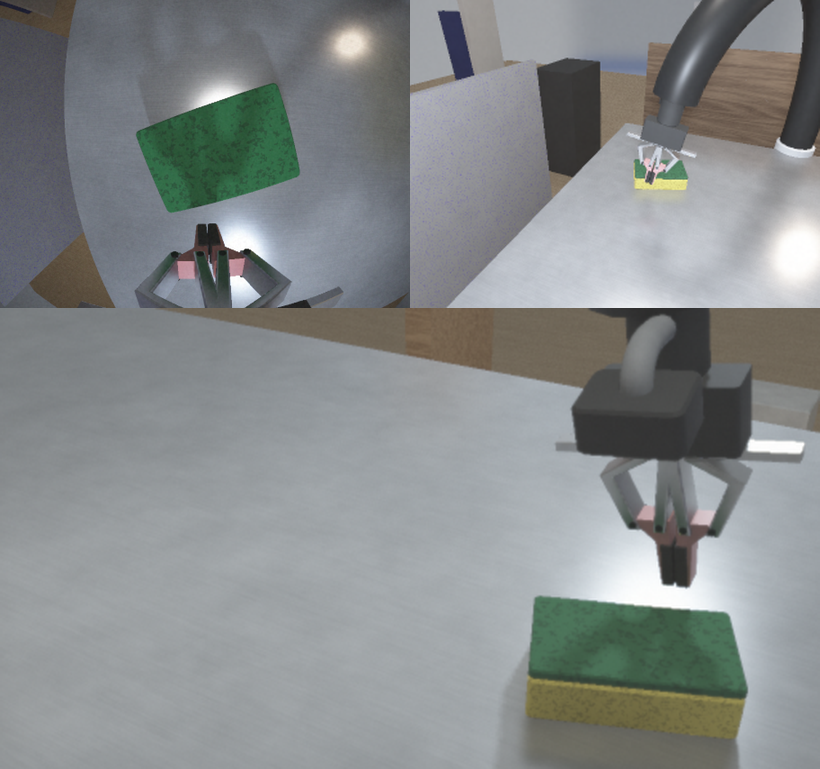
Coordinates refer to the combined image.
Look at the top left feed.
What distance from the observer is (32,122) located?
357 mm

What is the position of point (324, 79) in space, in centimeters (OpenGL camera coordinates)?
(10.9, 6.6, -13.7)

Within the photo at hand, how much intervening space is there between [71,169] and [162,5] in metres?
0.209

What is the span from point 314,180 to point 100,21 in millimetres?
274

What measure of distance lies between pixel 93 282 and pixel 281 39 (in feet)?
8.892

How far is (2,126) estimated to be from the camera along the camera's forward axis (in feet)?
0.833

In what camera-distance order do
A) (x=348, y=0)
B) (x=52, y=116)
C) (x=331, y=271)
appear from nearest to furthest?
(x=348, y=0) → (x=331, y=271) → (x=52, y=116)

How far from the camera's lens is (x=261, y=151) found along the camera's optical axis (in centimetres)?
12.6

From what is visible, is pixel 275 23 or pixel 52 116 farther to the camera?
pixel 52 116

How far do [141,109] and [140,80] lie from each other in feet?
0.088

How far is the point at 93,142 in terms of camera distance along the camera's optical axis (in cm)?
17.4

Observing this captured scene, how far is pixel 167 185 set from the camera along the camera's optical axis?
0.455ft

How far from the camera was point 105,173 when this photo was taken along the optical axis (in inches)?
7.10

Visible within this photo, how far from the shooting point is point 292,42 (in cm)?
13.2

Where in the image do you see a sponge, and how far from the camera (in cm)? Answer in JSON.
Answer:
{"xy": [221, 149], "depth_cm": 12.8}

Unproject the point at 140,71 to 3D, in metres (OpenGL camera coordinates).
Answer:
(-0.058, 0.075, -0.152)

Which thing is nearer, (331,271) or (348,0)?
(348,0)

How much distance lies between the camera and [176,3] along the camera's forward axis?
0.434 ft
